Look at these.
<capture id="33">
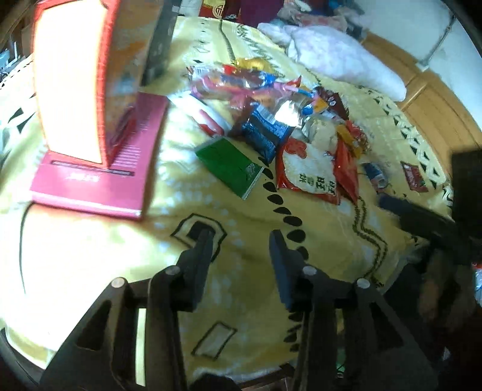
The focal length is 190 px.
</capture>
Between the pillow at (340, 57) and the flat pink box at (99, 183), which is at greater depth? the pillow
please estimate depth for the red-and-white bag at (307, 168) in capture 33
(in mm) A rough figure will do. around 214 mm
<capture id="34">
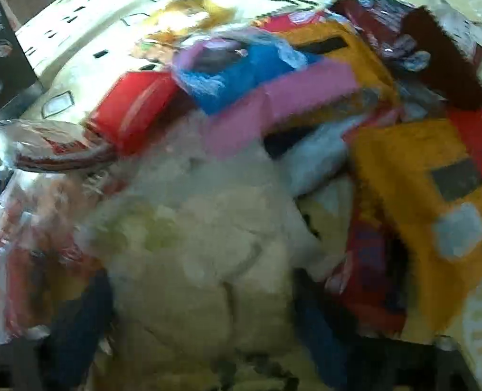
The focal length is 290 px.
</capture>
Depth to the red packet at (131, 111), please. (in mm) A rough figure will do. around 158 mm
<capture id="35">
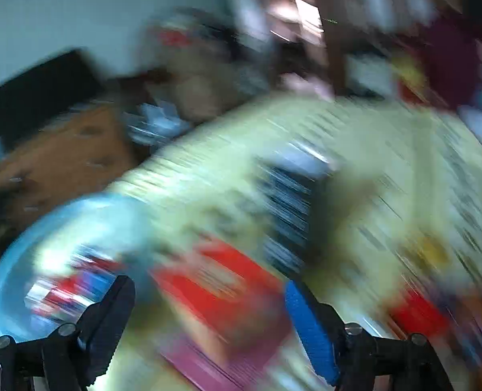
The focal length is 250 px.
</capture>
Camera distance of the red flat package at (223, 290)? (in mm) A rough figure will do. around 196 mm
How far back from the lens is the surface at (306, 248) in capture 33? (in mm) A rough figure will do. around 163 mm
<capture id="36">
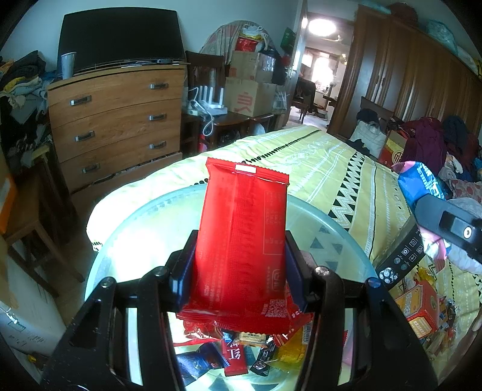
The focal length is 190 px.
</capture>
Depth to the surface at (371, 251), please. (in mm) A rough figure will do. around 387 mm
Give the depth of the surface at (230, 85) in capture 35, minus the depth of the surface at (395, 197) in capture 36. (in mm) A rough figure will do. 1104 mm
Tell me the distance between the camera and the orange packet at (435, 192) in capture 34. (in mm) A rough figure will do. around 90 mm
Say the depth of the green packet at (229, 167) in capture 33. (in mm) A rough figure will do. around 191 mm
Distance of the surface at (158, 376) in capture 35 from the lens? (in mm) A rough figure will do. around 237 mm
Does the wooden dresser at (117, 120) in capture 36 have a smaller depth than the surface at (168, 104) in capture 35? yes
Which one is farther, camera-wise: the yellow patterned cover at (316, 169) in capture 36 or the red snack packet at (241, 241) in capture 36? the yellow patterned cover
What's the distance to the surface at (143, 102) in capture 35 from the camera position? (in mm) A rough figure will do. around 1608 mm
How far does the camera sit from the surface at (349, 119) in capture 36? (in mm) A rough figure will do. around 1659 mm
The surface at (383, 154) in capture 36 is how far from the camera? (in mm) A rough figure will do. around 1338 mm
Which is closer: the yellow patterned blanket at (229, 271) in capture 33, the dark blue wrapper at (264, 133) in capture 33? the yellow patterned blanket
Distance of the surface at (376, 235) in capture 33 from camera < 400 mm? yes
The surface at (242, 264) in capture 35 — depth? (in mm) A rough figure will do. around 217 mm
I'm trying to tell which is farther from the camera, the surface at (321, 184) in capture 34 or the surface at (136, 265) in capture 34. the surface at (321, 184) in capture 34
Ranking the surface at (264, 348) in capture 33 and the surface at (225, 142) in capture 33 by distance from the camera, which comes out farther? the surface at (225, 142) in capture 33
